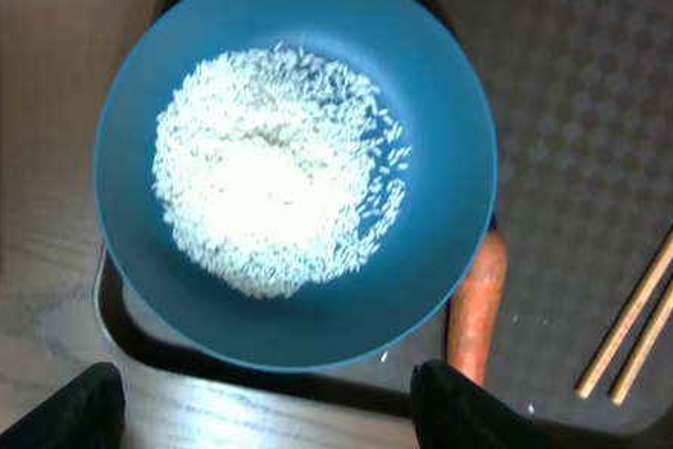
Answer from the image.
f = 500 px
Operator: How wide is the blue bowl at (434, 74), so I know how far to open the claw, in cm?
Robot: Maybe 20.7 cm.
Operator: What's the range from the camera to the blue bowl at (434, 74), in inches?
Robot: 10.4 in, roughly.
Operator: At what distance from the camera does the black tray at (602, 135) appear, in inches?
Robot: Close to 12.1 in.
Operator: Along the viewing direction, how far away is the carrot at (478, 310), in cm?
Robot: 29.0 cm or so.
